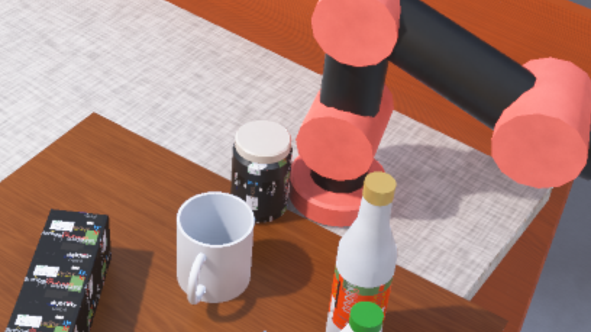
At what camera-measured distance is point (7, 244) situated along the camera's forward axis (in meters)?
1.15

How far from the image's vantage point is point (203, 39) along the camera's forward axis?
149.3cm

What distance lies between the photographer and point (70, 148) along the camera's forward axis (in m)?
1.28

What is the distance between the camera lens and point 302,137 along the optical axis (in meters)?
1.15

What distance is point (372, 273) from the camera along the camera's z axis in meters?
0.98

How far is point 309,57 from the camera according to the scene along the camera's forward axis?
151.0cm

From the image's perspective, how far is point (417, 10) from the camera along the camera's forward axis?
1.03 metres

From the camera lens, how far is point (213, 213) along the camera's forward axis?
3.719 feet

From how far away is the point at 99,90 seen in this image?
1382 millimetres
